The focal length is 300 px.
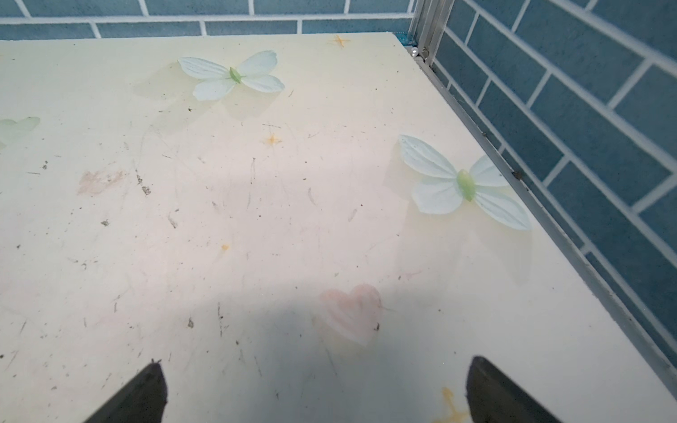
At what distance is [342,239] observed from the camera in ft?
0.677

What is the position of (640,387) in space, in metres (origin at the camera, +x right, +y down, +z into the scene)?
(0.162, 0.088, 0.181)

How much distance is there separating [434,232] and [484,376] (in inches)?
5.50

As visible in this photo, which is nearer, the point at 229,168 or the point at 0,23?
the point at 229,168

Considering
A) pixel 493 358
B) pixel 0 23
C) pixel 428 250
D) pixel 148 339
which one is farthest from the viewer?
pixel 0 23

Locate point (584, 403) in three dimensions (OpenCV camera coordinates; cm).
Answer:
(12.6, 9.3, 17.1)

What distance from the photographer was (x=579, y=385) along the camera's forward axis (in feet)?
0.577

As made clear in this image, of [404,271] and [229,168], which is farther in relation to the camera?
[229,168]

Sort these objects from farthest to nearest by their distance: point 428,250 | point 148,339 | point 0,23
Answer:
point 0,23 > point 428,250 > point 148,339

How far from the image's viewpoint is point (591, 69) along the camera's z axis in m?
0.261

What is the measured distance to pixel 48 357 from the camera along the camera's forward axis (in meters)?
0.140

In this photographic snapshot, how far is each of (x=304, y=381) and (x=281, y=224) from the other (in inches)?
3.60

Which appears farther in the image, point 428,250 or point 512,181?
point 512,181

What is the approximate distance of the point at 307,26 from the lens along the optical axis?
404mm

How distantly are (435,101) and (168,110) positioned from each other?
0.264 metres

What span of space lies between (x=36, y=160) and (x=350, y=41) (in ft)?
1.119

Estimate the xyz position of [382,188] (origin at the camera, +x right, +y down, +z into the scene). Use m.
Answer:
(0.034, -0.017, 0.240)

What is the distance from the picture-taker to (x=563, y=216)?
30.2 centimetres

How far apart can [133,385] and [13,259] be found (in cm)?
16.4

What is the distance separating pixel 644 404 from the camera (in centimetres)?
17.6

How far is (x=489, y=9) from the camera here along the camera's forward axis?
1.145 feet

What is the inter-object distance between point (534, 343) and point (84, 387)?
23.8cm

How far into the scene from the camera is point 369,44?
1.258ft
